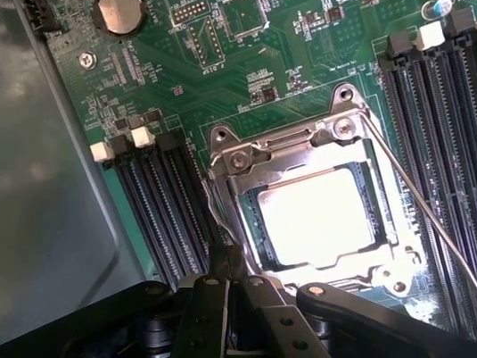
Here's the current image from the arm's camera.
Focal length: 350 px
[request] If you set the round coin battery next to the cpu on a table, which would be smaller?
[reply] round coin battery
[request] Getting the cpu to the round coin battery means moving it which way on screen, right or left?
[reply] left
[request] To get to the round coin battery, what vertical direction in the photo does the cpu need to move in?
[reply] up
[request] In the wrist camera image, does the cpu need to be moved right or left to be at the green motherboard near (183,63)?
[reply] left
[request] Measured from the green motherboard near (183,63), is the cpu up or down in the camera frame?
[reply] down
